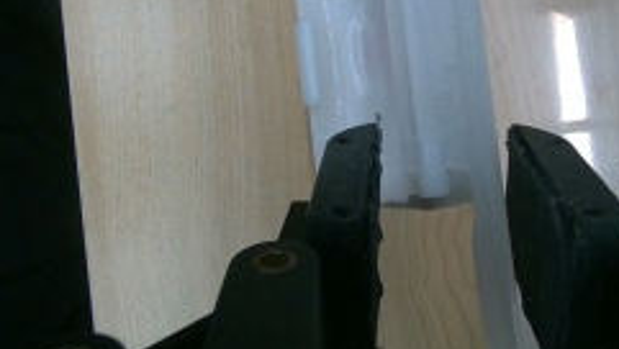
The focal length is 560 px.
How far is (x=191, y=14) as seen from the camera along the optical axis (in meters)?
0.191

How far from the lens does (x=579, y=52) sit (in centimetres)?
16.3

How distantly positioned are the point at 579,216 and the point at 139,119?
0.159 meters

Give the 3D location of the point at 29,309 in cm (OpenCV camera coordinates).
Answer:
(-11.1, 5.4, 24.8)

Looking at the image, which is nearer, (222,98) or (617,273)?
(617,273)

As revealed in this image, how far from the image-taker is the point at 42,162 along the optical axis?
25.0 cm

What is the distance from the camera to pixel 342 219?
3.00 inches

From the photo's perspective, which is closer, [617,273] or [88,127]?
[617,273]

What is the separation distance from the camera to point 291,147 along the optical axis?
18.6 cm

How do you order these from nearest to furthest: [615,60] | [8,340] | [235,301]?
[235,301] < [615,60] < [8,340]

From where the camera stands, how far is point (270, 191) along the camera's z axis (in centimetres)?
18.8

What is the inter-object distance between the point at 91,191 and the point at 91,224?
0.011 m

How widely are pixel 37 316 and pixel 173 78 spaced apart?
0.124m

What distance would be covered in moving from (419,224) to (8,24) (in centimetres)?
20.3

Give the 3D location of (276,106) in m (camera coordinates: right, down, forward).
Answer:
(-0.010, -0.022, 0.186)

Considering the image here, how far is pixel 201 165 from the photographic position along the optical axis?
19.3 centimetres

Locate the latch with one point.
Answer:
(309, 62)

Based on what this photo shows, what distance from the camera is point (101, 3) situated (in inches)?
7.79
